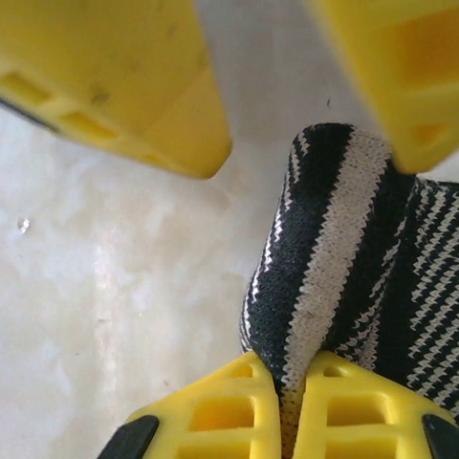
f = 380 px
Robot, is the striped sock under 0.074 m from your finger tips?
Yep
